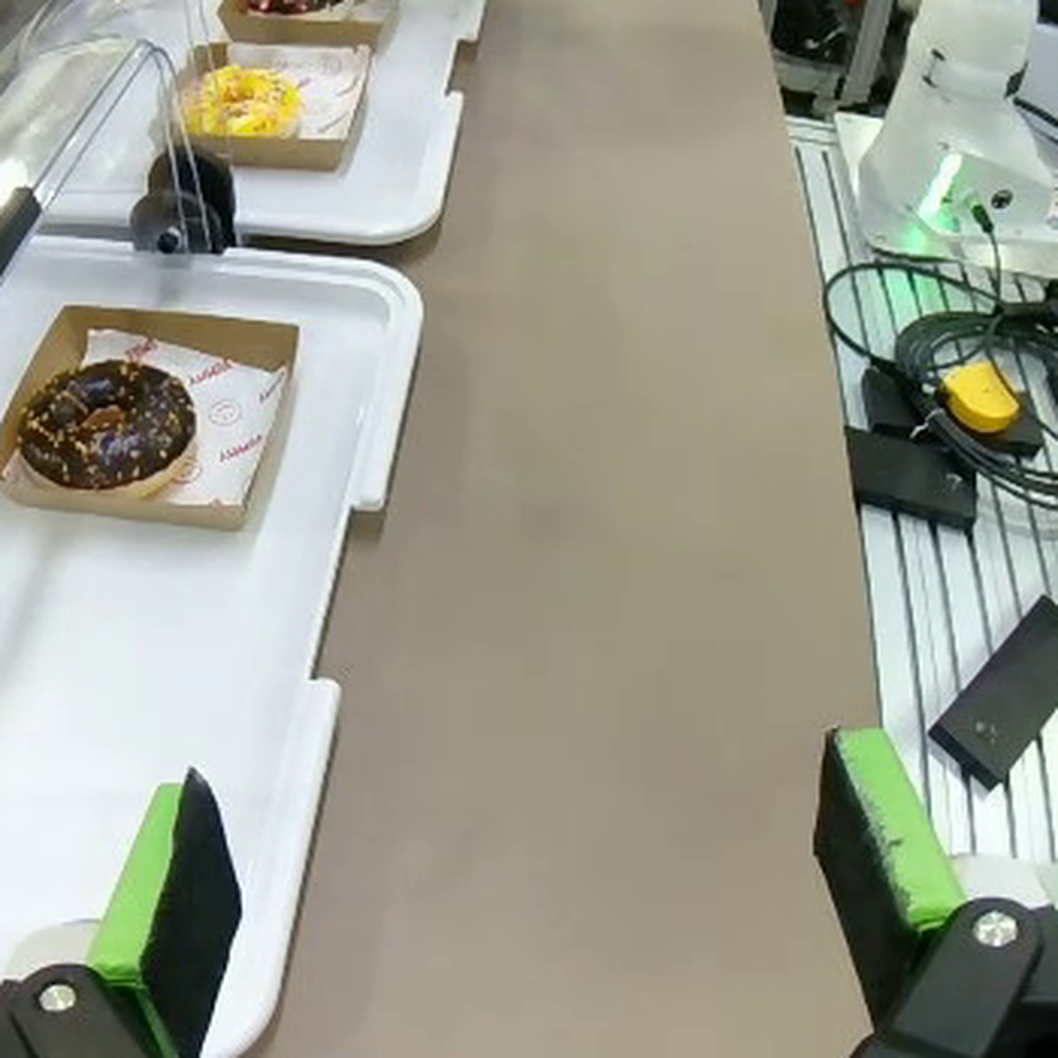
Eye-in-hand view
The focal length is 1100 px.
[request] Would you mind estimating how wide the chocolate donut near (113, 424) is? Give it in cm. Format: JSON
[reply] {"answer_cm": 9.1}
